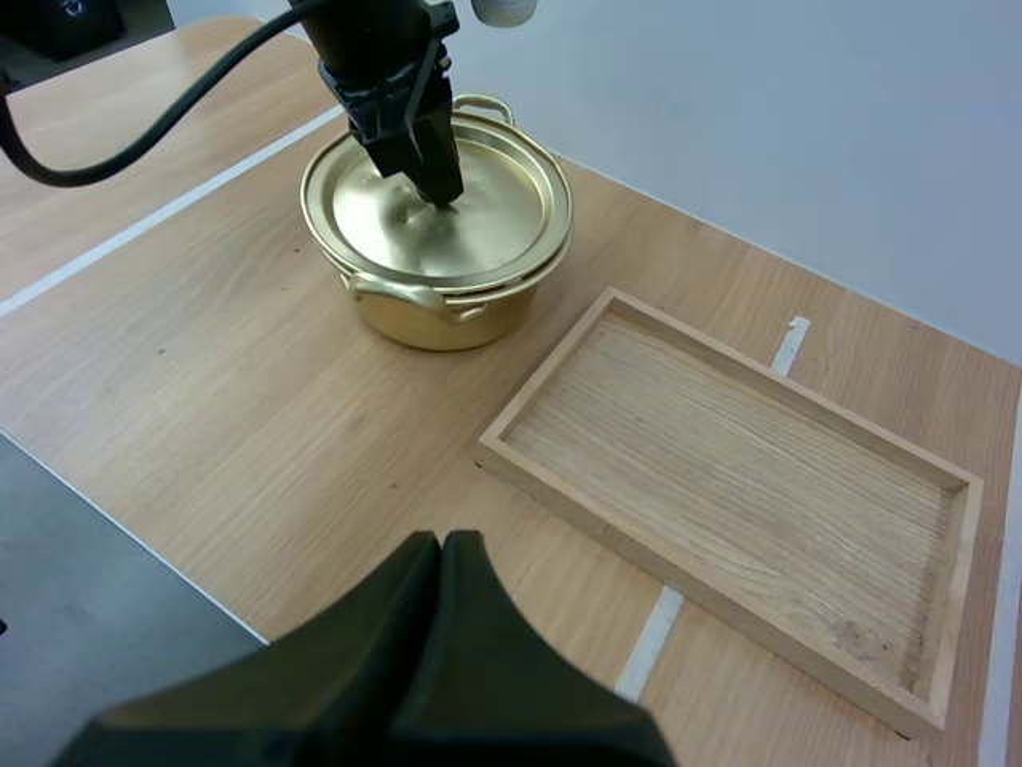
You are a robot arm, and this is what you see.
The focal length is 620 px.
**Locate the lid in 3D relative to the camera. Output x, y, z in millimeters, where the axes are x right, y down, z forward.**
(-12, -94, 377)

